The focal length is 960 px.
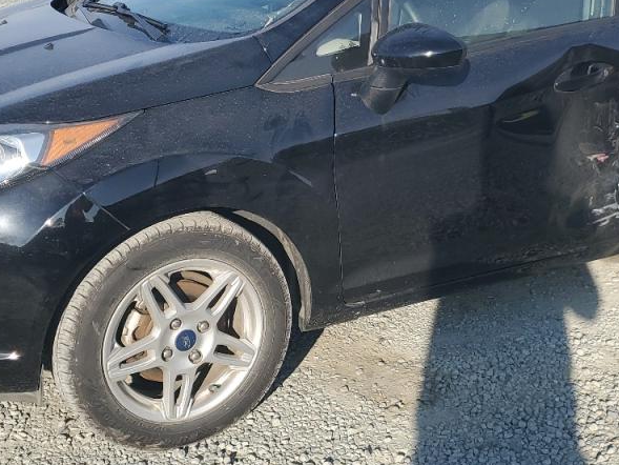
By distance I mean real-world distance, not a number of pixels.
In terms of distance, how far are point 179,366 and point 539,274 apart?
56.2 inches

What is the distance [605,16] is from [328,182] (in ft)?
4.16

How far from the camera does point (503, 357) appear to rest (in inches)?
139

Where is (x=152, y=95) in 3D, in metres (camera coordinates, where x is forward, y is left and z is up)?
(2.87, 0.47, 0.41)

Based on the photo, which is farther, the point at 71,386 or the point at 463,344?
the point at 463,344

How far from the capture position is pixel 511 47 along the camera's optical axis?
3230 millimetres

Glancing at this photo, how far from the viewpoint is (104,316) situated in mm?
2829

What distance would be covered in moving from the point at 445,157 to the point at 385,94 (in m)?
0.31

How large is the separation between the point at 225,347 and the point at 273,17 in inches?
42.5

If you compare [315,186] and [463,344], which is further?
[463,344]

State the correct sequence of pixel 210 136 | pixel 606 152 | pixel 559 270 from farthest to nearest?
1. pixel 559 270
2. pixel 606 152
3. pixel 210 136

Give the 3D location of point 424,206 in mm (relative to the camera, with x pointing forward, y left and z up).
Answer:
(3168, -382, 87)

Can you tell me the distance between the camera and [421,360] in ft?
11.6

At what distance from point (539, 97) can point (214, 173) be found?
118 cm

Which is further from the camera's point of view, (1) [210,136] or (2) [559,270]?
(2) [559,270]

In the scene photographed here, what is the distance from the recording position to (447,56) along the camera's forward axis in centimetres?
290

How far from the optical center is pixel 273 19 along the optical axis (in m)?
3.10

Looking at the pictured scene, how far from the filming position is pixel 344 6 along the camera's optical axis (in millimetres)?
3039

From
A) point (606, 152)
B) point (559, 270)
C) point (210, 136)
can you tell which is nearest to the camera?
point (210, 136)

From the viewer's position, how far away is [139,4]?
3.75 m

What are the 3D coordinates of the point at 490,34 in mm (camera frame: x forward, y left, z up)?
(3237, -626, 685)

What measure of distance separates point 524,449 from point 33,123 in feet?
5.85

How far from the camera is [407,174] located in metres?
3.09
